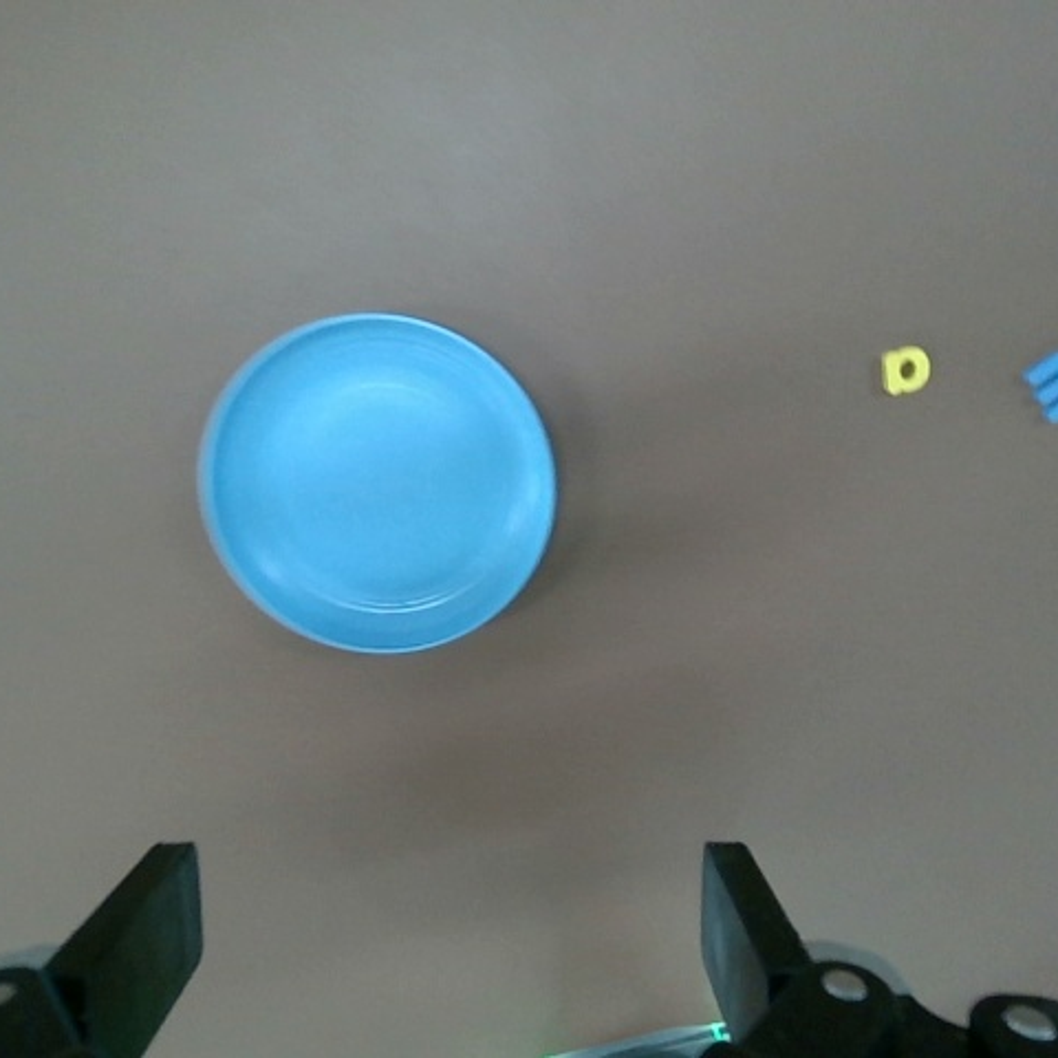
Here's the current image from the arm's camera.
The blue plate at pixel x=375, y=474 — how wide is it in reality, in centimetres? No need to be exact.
20
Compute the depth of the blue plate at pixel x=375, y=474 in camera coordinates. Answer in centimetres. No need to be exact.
49
